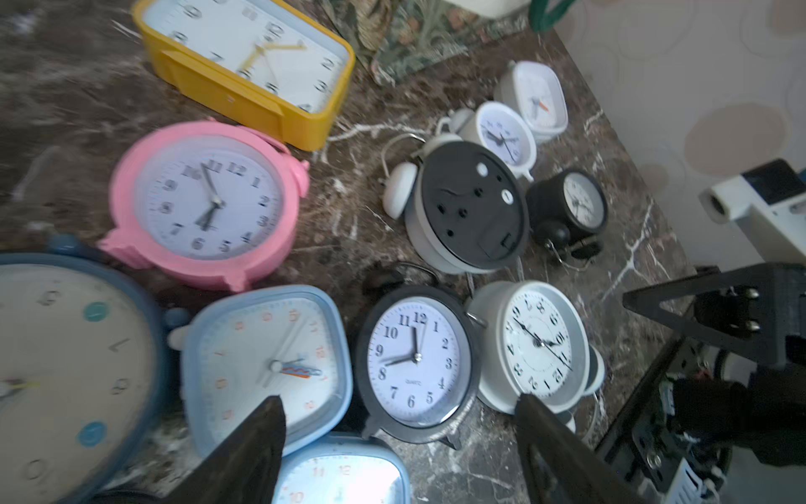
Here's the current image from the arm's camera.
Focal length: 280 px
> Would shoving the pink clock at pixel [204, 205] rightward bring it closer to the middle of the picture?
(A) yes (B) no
(A)
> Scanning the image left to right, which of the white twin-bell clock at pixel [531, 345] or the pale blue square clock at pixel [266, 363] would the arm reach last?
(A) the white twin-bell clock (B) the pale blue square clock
(A)
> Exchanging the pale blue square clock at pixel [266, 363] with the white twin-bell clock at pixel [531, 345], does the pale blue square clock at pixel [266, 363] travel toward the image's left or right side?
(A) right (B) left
(A)
